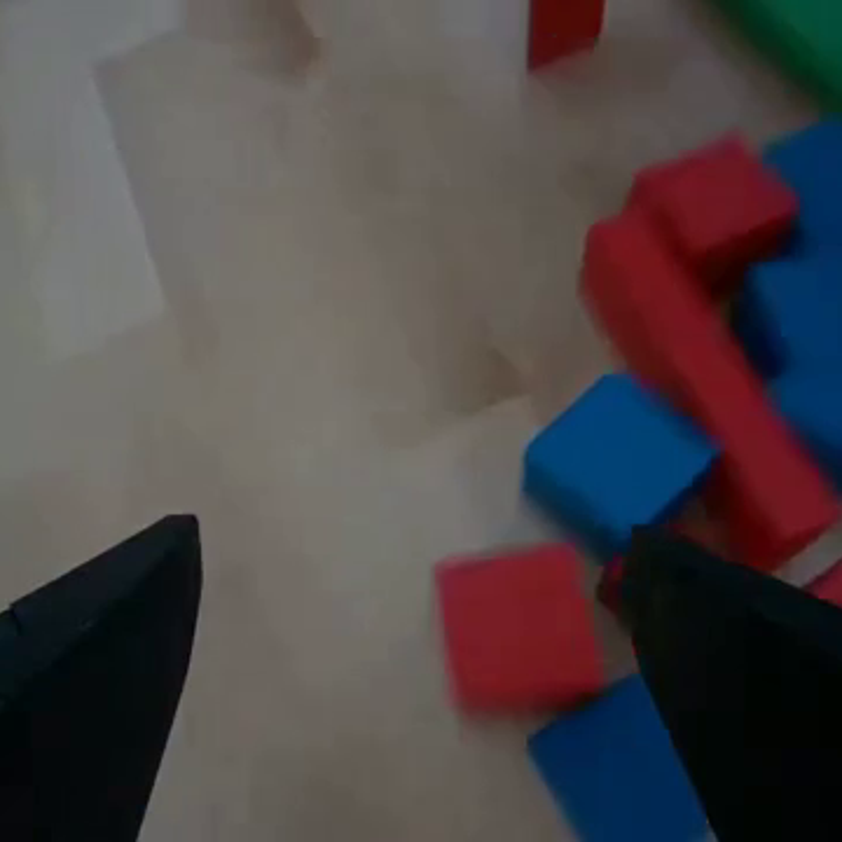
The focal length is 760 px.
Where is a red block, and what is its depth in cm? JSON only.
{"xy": [522, 620], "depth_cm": 15.5}
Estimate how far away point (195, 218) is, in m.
0.26
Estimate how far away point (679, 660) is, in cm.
8.9
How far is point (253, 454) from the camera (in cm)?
21.7
